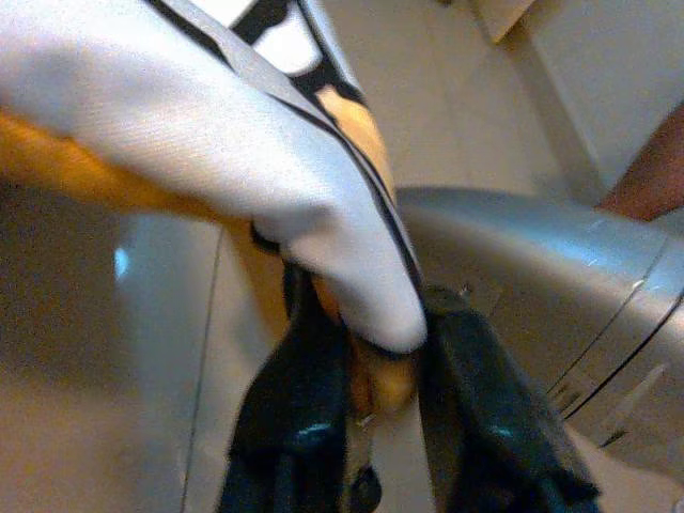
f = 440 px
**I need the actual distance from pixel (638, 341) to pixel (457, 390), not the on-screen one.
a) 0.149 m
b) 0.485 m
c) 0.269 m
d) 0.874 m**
a

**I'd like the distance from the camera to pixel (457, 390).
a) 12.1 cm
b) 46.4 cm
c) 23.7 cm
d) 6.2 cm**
d

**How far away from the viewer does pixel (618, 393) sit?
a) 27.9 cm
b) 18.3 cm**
b

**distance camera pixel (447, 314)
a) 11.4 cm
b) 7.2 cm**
b

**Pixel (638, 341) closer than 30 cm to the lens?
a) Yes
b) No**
a

